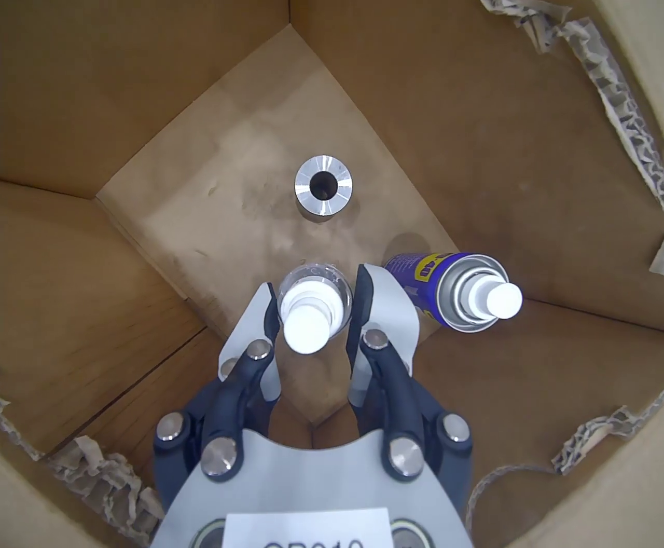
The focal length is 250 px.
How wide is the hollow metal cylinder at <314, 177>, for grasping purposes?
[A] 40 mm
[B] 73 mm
A

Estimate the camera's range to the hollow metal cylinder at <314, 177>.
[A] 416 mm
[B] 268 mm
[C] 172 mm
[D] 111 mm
C

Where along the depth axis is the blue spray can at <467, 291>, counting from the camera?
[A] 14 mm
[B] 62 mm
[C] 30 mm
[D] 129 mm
D

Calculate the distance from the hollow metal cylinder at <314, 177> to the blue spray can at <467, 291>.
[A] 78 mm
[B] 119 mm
B

